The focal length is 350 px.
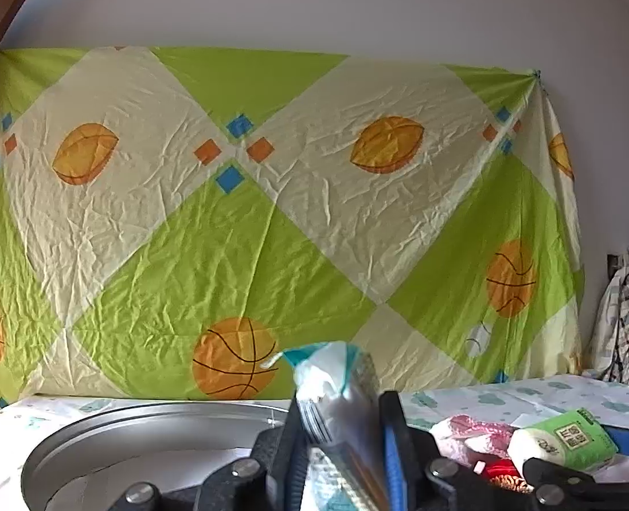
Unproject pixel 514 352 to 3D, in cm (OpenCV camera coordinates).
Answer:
(41.5, 19.1, 62.4)

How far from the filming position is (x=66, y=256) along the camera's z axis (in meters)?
0.510

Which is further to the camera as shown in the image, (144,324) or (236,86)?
(236,86)

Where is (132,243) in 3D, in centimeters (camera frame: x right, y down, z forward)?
(-30.4, -3.0, 53.1)

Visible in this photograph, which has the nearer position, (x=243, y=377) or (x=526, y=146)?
(x=243, y=377)

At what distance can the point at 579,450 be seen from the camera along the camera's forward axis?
0.479 ft

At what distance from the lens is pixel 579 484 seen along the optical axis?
10.2 centimetres

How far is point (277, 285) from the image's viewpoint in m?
0.558

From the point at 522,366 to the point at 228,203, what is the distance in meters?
0.661

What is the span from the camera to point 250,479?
0.217ft

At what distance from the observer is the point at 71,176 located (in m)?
0.524

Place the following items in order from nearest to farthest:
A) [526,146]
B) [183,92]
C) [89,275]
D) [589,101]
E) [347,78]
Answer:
1. [89,275]
2. [183,92]
3. [347,78]
4. [526,146]
5. [589,101]

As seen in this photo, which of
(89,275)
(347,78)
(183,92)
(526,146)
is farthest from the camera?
(526,146)

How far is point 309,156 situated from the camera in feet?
1.935

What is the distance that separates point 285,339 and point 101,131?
520 millimetres

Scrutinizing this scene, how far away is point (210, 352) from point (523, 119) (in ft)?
2.717

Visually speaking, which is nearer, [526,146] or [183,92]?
[183,92]

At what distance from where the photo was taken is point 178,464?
11.83 inches

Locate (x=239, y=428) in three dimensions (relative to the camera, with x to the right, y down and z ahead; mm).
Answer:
(-86, 186, 346)

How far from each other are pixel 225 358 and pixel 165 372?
0.110 m

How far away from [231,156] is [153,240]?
188 mm

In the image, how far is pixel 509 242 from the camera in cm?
64.5

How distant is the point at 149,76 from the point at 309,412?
0.697 metres
